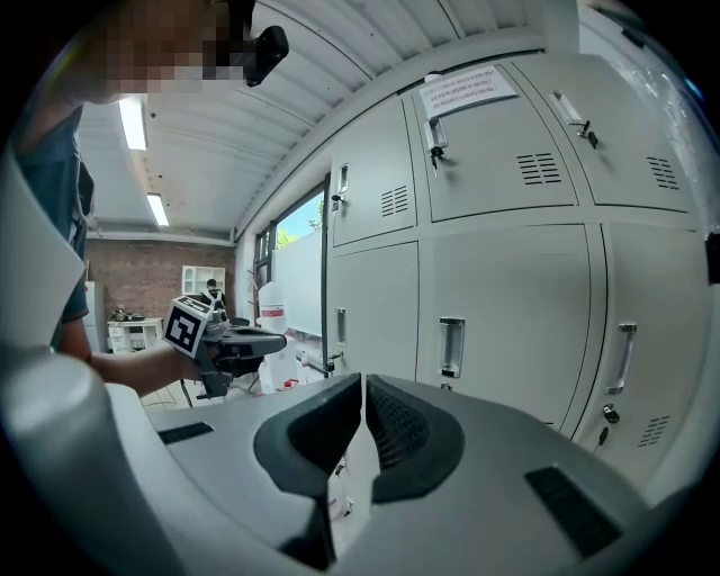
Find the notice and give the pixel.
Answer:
(467,91)

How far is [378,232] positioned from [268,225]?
3.606 m

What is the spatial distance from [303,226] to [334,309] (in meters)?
2.200

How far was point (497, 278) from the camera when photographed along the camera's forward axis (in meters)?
0.232

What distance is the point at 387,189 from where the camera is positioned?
0.379 meters

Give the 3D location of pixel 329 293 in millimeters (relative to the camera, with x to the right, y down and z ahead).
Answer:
(-100, 15, 512)

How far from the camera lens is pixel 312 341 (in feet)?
6.793

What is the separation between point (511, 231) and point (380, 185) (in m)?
0.311

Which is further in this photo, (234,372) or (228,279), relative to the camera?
(228,279)

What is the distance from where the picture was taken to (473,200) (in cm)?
25.6

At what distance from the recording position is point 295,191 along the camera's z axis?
82.37 inches

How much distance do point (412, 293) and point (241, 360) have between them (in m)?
0.343

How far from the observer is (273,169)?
1989mm

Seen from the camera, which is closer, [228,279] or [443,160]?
[443,160]

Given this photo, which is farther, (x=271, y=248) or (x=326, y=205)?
(x=271, y=248)

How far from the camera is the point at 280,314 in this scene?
150.0 centimetres

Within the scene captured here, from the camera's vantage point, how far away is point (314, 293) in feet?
6.564

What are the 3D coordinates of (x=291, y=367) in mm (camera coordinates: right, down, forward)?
(-674, 764, 1489)
